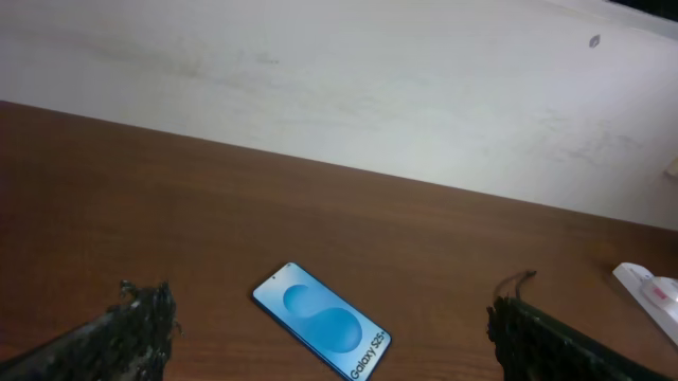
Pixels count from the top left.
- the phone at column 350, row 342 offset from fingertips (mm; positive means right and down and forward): 12, 243, 195
